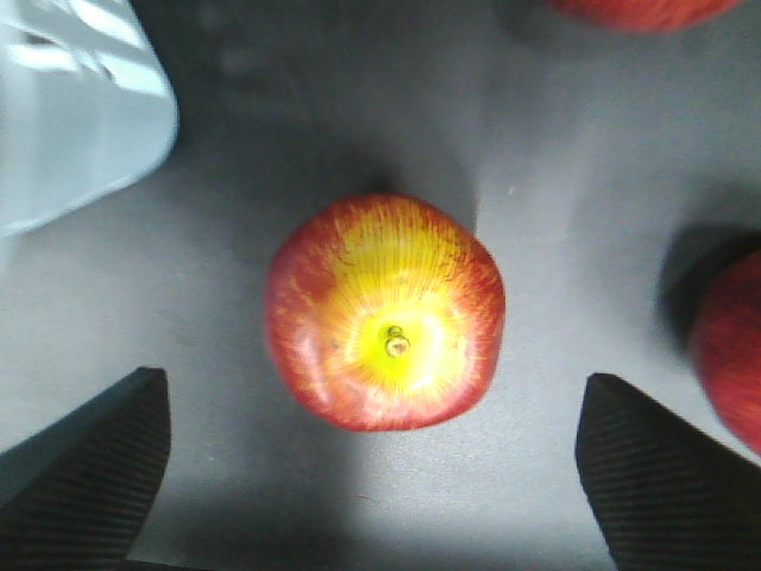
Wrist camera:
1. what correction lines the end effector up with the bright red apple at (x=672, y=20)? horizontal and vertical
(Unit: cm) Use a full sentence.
The sideways and vertical offset from the gripper's axis to the bright red apple at (x=672, y=20) is 7.5 cm to the right and 7.6 cm up.
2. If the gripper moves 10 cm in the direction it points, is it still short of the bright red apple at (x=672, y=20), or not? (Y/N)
N.
